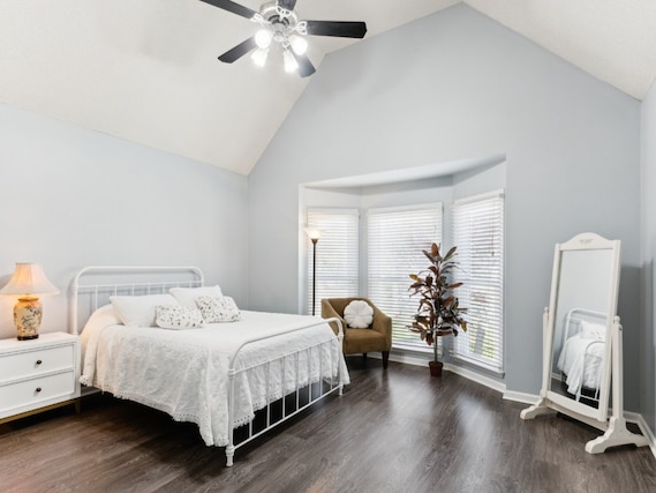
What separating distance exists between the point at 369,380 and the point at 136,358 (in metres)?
2.49

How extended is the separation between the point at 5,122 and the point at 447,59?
434 centimetres

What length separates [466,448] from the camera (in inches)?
109

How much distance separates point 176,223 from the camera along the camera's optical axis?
4655 mm

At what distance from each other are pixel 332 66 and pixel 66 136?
326cm

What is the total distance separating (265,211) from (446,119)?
2802 mm

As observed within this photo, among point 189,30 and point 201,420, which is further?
point 189,30

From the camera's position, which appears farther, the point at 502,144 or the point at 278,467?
the point at 502,144

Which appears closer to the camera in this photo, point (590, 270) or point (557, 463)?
point (557, 463)

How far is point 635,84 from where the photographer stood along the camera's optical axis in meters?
3.06

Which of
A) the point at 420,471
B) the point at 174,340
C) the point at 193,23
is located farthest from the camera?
the point at 193,23

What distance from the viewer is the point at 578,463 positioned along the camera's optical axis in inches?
102

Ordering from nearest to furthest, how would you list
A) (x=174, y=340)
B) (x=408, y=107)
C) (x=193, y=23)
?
(x=174, y=340) → (x=193, y=23) → (x=408, y=107)

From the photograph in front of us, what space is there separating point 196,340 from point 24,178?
2.23 metres

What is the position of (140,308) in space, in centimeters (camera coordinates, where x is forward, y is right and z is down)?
(351, -178, 59)

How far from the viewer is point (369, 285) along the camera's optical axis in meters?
5.44

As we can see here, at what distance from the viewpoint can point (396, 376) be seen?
4448 mm

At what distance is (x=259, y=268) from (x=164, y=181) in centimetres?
182

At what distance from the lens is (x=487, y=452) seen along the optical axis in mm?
2725

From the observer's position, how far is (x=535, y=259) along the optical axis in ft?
11.9

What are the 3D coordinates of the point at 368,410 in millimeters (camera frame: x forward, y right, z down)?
(3452, 369, 1504)

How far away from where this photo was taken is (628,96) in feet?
10.7

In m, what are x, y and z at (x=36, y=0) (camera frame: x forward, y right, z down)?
(2.81, -2.22, -1.87)
